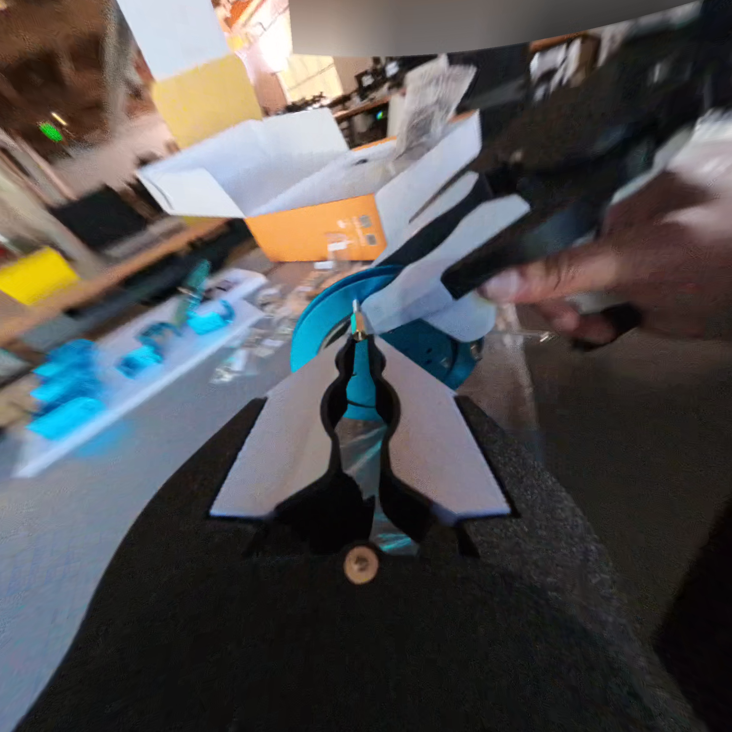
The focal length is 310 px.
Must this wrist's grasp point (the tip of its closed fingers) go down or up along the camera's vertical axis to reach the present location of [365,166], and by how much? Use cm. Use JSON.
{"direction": "up", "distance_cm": 37.6}

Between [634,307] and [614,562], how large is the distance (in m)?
0.126

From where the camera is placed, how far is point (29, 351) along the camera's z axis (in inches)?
75.15

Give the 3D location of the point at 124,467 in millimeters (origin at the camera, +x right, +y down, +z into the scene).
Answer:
(-238, 100, 302)

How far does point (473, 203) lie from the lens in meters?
0.150

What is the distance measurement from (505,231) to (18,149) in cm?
788.1

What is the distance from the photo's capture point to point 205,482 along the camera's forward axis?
0.069 meters

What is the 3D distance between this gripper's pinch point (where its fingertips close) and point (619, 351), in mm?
185

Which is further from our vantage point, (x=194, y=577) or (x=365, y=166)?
(x=365, y=166)

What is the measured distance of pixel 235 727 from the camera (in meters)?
0.037

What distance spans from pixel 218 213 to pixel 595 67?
0.614m

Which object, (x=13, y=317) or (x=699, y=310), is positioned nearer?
(x=699, y=310)

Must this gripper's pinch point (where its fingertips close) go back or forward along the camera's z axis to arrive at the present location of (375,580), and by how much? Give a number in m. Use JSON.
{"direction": "back", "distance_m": 0.102}

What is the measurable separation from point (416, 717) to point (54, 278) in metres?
1.631

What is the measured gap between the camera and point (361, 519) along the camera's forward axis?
0.191 meters

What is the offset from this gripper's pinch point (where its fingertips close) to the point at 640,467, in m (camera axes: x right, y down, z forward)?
(0.146, 0.069, 0.011)

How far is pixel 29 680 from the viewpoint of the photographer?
0.609 ft

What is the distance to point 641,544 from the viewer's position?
143 millimetres

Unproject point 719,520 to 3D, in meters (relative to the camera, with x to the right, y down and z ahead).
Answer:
(0.161, 0.070, 0.140)

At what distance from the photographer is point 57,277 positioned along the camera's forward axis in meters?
1.135

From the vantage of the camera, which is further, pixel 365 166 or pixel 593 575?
pixel 365 166

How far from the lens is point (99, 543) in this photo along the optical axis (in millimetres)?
244

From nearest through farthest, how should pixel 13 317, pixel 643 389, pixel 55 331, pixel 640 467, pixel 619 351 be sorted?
pixel 640 467
pixel 643 389
pixel 619 351
pixel 55 331
pixel 13 317

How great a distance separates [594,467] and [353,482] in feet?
0.470

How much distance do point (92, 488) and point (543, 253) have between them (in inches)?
16.00

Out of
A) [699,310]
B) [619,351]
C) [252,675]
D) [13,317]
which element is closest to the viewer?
[252,675]

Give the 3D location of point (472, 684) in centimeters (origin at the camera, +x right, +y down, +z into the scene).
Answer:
(1.4, 4.1, 4.0)
